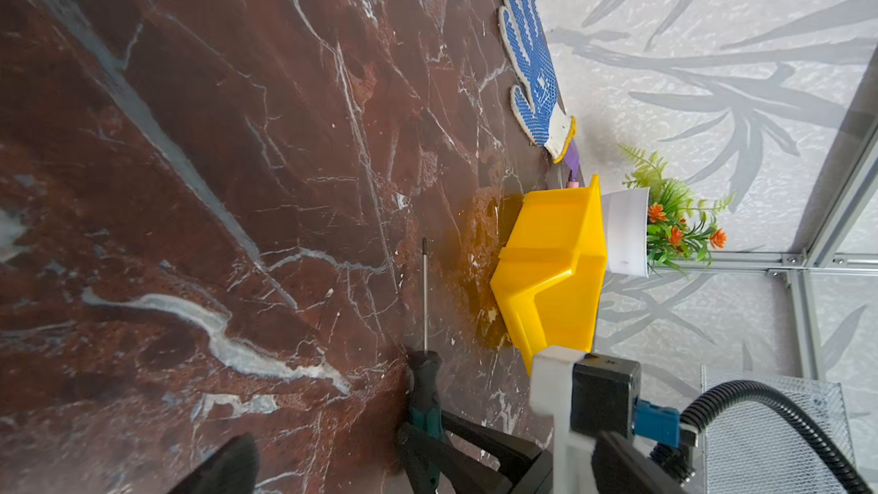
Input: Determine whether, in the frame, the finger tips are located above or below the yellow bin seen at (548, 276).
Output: below
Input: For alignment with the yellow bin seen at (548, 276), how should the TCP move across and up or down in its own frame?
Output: 4.4 inches to the right / 2.7 inches down
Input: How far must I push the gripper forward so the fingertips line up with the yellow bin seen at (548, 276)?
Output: around 8.2 inches
